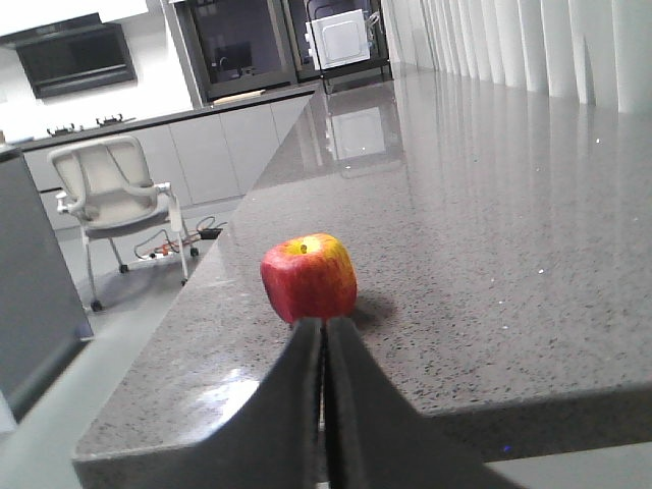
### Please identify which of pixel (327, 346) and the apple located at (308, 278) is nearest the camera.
Pixel (327, 346)

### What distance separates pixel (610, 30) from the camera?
838 millimetres

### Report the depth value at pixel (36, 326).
2072 millimetres

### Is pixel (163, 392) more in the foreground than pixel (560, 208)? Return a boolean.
True

